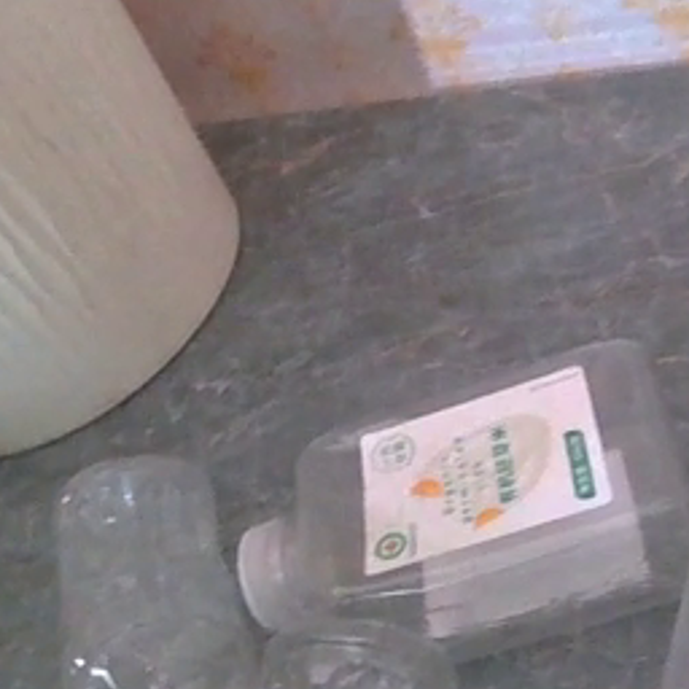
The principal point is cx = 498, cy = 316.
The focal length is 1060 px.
What would the coordinates of the white label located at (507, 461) be in the camera's reference frame (x right, y forward, z up), in centimeters? (0.3, 36.3, -5.0)
